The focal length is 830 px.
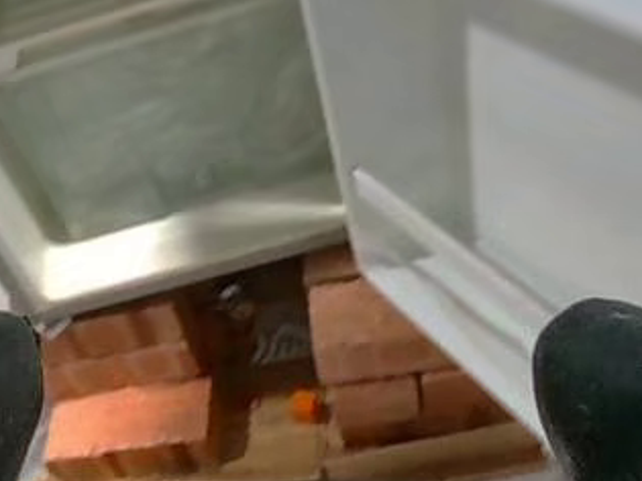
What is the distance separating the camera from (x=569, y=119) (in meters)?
0.50

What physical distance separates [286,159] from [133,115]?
17.2cm

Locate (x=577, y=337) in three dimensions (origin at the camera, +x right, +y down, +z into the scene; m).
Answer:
(0.029, 0.011, 0.097)

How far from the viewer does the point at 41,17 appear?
794 millimetres

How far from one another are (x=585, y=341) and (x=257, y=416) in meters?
0.92

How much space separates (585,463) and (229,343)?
0.98 m

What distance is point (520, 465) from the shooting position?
889mm

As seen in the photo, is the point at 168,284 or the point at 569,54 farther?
the point at 168,284

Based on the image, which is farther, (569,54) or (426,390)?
(426,390)

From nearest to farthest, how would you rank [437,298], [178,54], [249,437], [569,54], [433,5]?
[569,54] → [433,5] → [437,298] → [178,54] → [249,437]

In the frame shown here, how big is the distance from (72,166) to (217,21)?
220 mm

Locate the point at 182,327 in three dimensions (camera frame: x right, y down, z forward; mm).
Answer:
(-158, 100, 927)

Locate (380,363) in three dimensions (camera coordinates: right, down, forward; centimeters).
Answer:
(5.8, 12.6, 83.7)

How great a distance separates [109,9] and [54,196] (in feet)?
0.71

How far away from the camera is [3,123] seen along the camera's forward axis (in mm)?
814

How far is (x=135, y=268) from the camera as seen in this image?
874mm

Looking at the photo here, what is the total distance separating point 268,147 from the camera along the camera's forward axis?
0.90 meters

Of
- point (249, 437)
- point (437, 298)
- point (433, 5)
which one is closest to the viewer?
point (433, 5)

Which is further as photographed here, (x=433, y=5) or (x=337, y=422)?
(x=337, y=422)

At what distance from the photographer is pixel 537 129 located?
54.4 cm

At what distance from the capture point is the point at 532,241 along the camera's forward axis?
2.012ft

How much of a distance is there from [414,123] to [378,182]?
55 millimetres

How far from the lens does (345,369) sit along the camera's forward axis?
84.1cm
